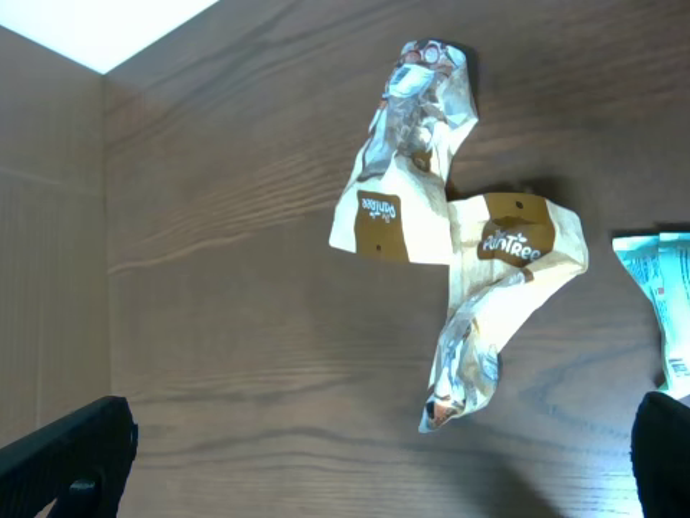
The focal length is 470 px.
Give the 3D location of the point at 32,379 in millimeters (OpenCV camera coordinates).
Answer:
(-405, 155, 607)

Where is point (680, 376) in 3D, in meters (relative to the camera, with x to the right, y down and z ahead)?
(0.232, 0.081, 0.316)

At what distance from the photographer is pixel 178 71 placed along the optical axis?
68.7 centimetres

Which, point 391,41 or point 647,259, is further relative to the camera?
point 391,41

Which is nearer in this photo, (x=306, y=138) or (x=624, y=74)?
(x=624, y=74)

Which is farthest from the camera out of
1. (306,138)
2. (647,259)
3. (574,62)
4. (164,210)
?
(164,210)

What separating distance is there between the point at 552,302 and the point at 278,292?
0.298 metres

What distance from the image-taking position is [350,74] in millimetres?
530

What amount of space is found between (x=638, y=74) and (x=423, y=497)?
1.370 ft

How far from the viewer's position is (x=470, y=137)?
1.469 ft

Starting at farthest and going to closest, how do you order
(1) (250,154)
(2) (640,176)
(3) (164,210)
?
1. (3) (164,210)
2. (1) (250,154)
3. (2) (640,176)

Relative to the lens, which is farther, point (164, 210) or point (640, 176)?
point (164, 210)

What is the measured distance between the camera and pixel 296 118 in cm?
56.3

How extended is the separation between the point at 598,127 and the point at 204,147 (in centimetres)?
47.9

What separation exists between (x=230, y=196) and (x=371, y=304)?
0.247m

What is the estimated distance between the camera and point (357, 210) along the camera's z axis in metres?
0.473

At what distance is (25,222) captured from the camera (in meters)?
0.640

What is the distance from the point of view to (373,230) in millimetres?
459

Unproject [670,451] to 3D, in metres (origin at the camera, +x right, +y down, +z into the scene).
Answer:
(0.057, 0.033, 0.079)

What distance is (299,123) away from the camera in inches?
22.01

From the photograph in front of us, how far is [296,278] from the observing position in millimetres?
537

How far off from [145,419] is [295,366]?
26.6 centimetres

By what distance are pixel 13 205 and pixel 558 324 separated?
2.246 ft
